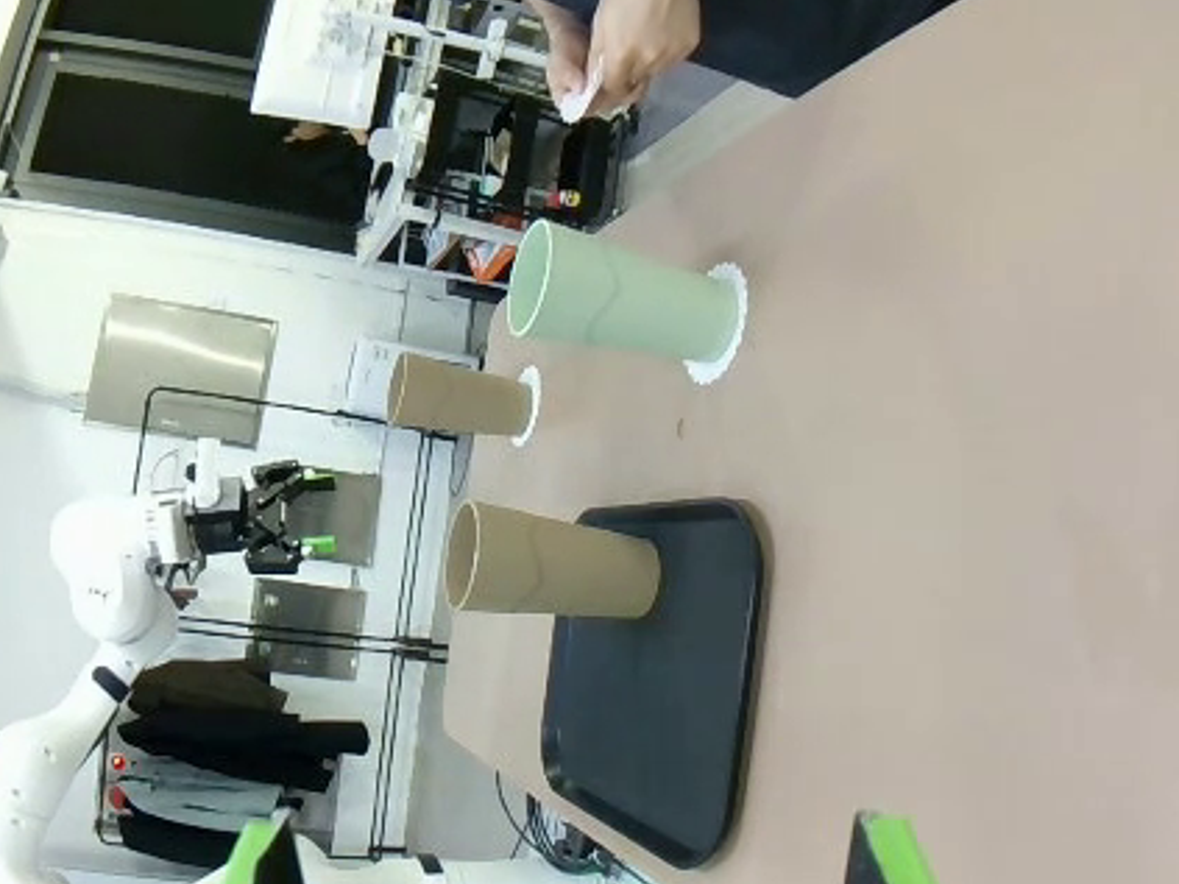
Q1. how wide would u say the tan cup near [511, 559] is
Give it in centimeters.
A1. 7.1

